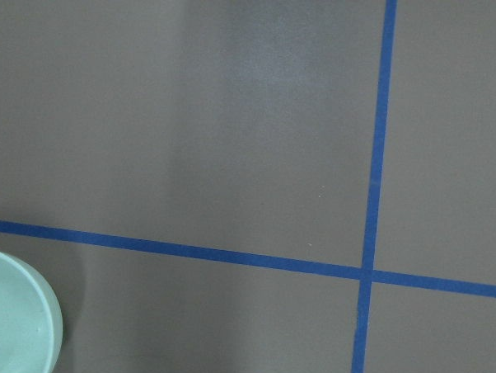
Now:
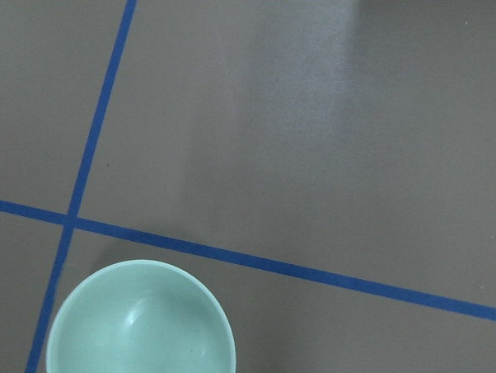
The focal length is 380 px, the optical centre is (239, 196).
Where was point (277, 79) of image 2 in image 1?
[115, 63]
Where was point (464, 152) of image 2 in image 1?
[290, 129]
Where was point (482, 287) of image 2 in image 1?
[306, 255]
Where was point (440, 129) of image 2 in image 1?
[269, 108]
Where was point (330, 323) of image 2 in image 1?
[166, 296]
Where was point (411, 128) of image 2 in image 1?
[242, 108]
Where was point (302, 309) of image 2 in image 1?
[140, 285]
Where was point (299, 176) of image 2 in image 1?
[137, 157]
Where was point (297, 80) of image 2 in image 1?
[135, 63]
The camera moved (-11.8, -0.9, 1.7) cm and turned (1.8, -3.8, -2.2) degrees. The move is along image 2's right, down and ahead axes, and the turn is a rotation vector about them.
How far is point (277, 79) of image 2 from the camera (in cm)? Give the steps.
In image 1: (115, 63)
Lens distortion: small
With the camera's turn undone = (115, 63) rotated by (-1.8, 3.8, 2.2) degrees = (148, 75)
Shift in x = 148 - 277 = -129 px
Pixels from centre = 148 - 239 = -91 px
Depth = (focal length × move right - pixels from centre × move ahead) / shift = (380 × (-11.8) - (-91) × 1.7) / (-129) = (-4484 - (-154.7)) / (-129) = -4329.3 / (-129) = 33.6 cm
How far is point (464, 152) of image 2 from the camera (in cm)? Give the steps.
In image 1: (290, 129)
Lens distortion: small
With the camera's turn undone = (290, 129) rotated by (-1.8, 3.8, 2.2) degrees = (318, 143)
Shift in x = 318 - 464 = -146 px
Pixels from centre = 318 - 239 = 79 px
Depth = (focal length × move right - pixels from centre × move ahead) / shift = (380 × (-11.8) - 79 × 1.7) / (-146) = (-4484 - 134.3) / (-146) = -4618.3 / (-146) = 31.6 cm
